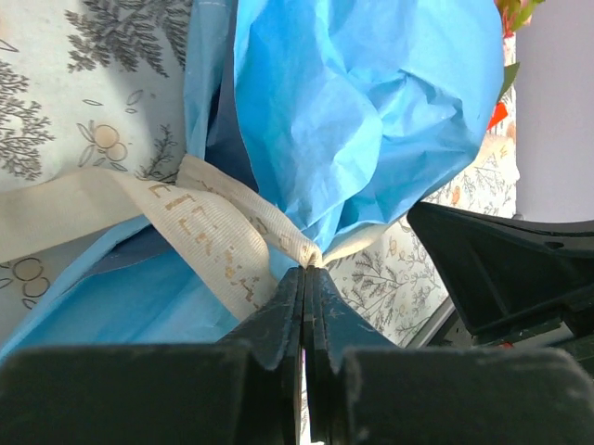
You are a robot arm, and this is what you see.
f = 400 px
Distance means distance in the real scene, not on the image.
Operator: From pixel (566, 316), how far is pixel (303, 236)?
Robot: 14 centimetres
Operator: How far is pixel (502, 157) beyond pixel (303, 236) as seen from the camera?
Robot: 37 centimetres
Operator: Pixel (227, 288) nearer to the lens than pixel (566, 316)? Yes or no?
Robot: Yes
